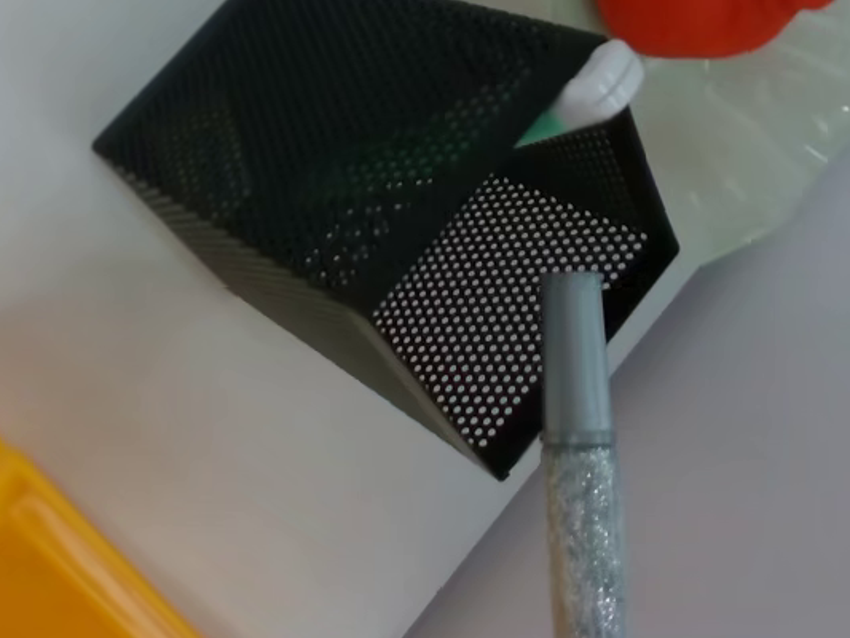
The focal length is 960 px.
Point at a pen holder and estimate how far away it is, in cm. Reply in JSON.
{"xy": [388, 182], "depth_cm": 18.5}
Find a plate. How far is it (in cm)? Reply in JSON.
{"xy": [721, 150], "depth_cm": 37.9}
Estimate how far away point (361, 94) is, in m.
0.204
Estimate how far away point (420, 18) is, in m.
0.210
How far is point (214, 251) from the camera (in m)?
0.238
